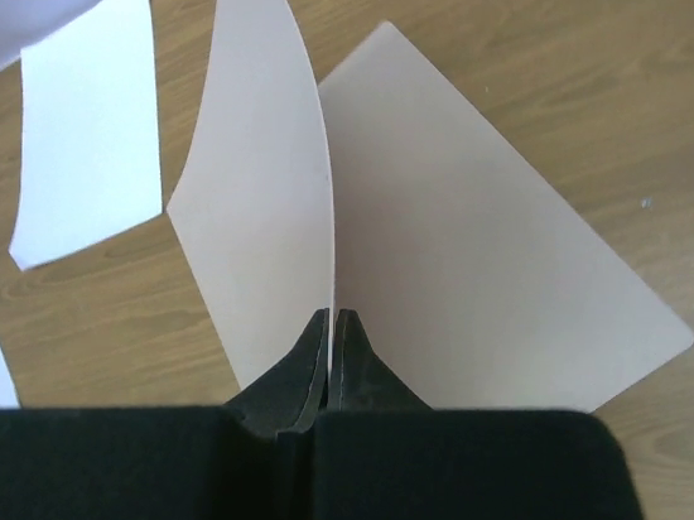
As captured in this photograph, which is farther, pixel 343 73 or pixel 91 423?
pixel 343 73

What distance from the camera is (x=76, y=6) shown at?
580mm

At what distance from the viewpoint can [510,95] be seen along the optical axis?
325 millimetres

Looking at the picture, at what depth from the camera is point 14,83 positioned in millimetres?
622

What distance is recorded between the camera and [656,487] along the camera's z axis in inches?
9.77

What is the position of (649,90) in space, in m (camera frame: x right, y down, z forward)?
(0.180, -0.101, 0.287)

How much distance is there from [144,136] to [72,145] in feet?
0.366

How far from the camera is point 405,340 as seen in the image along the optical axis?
0.323 metres

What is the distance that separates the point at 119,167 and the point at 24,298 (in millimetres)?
176

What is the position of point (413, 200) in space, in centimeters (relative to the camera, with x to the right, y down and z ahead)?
(4.6, -4.1, 34.1)

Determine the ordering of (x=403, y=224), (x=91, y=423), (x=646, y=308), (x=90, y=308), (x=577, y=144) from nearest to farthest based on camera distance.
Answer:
1. (x=91, y=423)
2. (x=646, y=308)
3. (x=577, y=144)
4. (x=403, y=224)
5. (x=90, y=308)

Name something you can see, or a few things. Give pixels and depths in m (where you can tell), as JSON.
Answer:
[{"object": "flat leaf", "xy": [478, 265], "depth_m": 0.311}, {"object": "raised leaf", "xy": [251, 203]}]

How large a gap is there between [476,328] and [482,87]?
6.46 inches

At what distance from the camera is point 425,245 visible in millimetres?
330

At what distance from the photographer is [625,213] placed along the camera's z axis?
0.280 m

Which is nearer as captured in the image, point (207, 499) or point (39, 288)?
point (207, 499)

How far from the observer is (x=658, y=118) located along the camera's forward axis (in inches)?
11.09

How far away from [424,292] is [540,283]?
0.237ft
